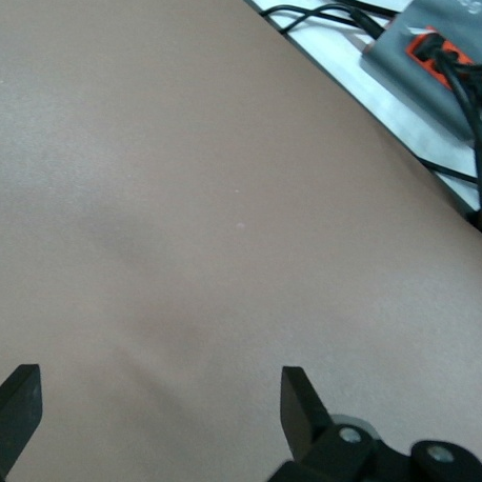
> How far should the hand move laterally to line up with the grey box located at column 446, row 40 (centimetres)? Round it. Answer in a sentence.
The horizontal offset in the image from the tool tip to the grey box located at column 446, row 40 is 17cm right.
> Along the gripper frame's vertical axis, how far is the grey box located at column 446, row 40 from where the gripper points (centimetres)? Round it. Answer in a sentence.
According to the wrist camera, the grey box located at column 446, row 40 sits relative to the claw's center line at 17cm up.
> Forward distance along the tool axis, fingertips to the grey box located at column 446, row 40 (centimetres)? Round it. Answer in a sentence.
Measured along the approach axis, the fingertips are short of the grey box located at column 446, row 40 by 9cm.
